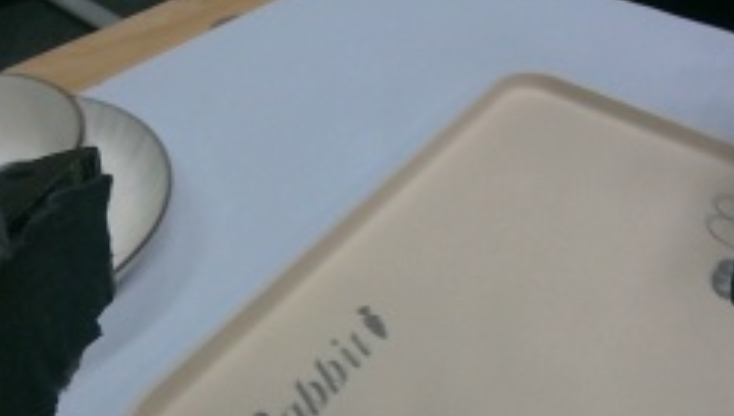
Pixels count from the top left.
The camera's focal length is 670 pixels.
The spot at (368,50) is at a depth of 512 mm.
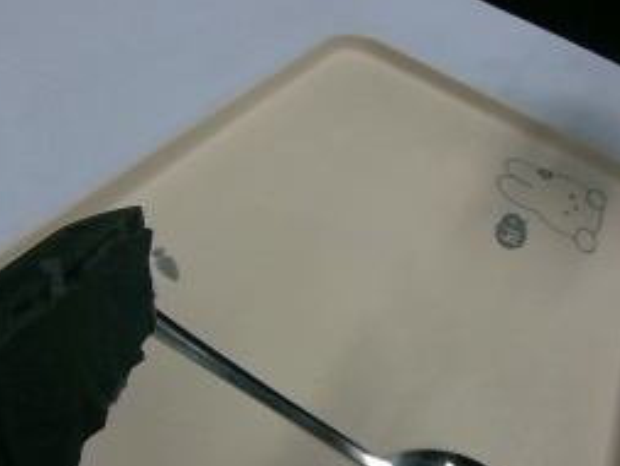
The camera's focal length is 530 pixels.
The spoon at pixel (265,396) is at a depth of 215 mm.
